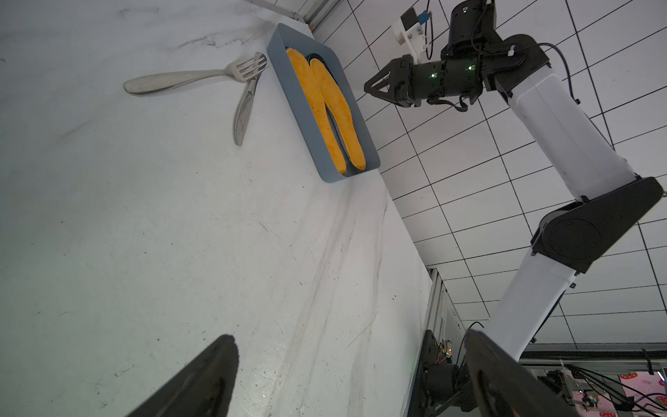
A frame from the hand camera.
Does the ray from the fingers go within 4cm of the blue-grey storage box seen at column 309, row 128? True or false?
false
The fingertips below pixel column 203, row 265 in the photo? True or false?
True.
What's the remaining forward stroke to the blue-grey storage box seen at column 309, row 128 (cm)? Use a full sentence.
Only counting the approach direction, the blue-grey storage box seen at column 309, row 128 is forward of the fingertip plane by 35.1cm.
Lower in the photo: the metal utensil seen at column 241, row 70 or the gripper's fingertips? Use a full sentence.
The gripper's fingertips are lower in the photo.
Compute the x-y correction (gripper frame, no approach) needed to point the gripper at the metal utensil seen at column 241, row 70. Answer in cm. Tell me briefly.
Move the gripper 15.0cm left and 10.4cm up.
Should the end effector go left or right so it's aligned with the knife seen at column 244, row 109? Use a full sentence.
For alignment with the knife seen at column 244, row 109, the direction of travel is left.
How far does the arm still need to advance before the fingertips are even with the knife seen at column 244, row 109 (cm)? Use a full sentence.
Only counting the approach direction, the knife seen at column 244, row 109 is forward of the fingertip plane by 29.0cm.
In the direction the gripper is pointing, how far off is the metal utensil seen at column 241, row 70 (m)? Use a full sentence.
For the fingertips to be even with the metal utensil seen at column 241, row 70, the arm must advance 0.330m.
